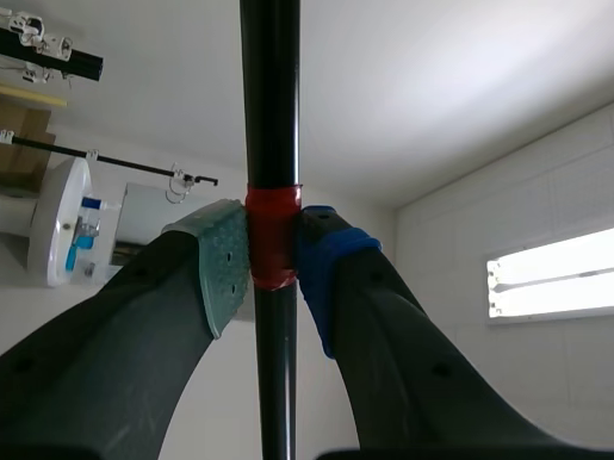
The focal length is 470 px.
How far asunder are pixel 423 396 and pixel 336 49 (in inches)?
72.04

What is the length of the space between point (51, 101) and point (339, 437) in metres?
2.50

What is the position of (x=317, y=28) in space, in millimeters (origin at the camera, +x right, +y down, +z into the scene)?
(39, -730, 1645)

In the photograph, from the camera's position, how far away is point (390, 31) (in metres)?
1.62

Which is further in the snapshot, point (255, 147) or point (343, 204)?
point (343, 204)

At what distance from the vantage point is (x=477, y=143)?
2.31 m

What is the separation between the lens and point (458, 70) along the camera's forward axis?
1.79 metres

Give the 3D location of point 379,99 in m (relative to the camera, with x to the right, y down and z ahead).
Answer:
(0.323, -0.579, 2.036)

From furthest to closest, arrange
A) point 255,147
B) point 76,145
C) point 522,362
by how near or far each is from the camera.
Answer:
point 76,145
point 522,362
point 255,147

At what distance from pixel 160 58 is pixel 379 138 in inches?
43.89

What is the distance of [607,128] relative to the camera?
185.9 centimetres

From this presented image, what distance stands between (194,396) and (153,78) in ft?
5.59

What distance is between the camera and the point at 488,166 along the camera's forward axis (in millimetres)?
2500

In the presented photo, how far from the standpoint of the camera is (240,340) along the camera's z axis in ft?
9.12

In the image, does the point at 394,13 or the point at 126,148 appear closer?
the point at 394,13

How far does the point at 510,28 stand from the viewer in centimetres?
154.1

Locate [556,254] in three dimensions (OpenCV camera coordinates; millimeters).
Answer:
(1090, 107, 2012)

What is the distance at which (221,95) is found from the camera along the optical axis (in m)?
2.11

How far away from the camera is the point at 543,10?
1450mm

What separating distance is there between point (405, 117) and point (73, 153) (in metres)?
1.41

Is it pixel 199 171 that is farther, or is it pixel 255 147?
pixel 199 171

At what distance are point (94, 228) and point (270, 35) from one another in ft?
8.77

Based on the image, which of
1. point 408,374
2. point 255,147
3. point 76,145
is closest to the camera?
point 408,374
